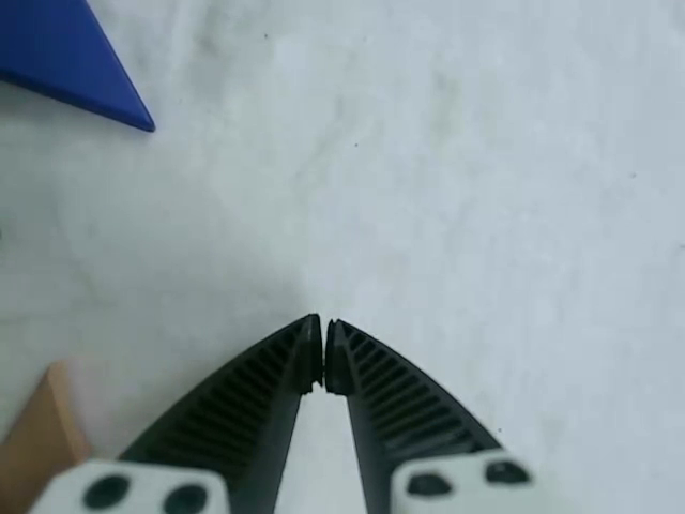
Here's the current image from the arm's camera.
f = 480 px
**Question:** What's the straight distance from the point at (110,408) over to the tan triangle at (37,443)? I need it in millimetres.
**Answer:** approx. 16 mm

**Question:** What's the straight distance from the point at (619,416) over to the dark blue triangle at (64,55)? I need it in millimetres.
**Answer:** approx. 179 mm

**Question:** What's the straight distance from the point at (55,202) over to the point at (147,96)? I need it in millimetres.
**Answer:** approx. 35 mm

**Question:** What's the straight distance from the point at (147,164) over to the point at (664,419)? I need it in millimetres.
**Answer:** approx. 168 mm

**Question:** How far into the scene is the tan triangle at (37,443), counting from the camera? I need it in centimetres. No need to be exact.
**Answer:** approx. 11 cm

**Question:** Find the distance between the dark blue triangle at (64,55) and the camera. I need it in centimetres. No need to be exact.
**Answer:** approx. 11 cm

